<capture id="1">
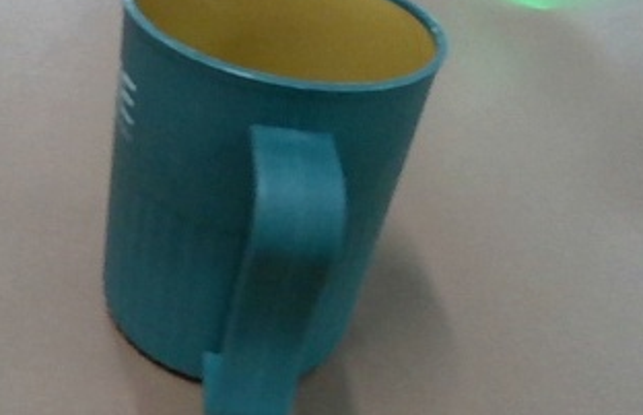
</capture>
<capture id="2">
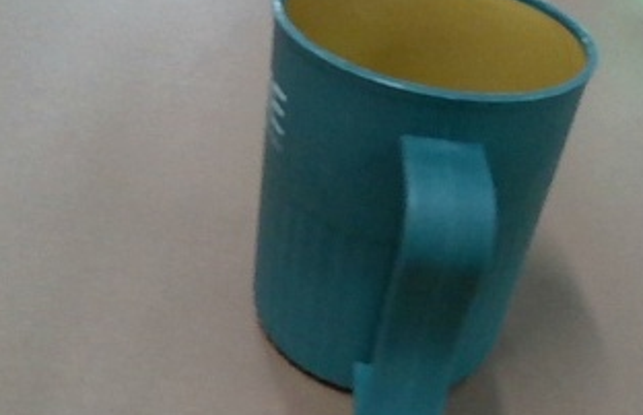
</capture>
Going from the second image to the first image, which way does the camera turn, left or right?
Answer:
right
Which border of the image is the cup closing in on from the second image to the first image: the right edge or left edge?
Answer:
left edge
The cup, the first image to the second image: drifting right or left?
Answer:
right
